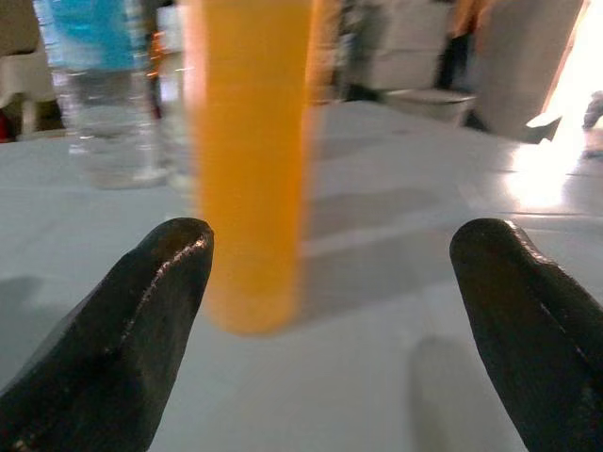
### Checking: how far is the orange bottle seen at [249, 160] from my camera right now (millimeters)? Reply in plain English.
The orange bottle seen at [249, 160] is at a depth of 141mm.

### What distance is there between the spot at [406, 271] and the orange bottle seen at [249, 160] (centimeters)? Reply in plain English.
The segment joining the spot at [406, 271] and the orange bottle seen at [249, 160] has a length of 14.7cm.

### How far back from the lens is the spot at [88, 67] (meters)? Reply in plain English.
In camera coordinates, the spot at [88, 67] has a depth of 0.277m.

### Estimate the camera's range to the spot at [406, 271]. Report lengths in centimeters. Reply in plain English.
In this image, the depth of the spot at [406, 271] is roughly 24.5cm.

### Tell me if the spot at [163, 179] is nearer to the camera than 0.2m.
Nope.

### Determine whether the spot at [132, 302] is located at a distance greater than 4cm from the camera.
Yep.

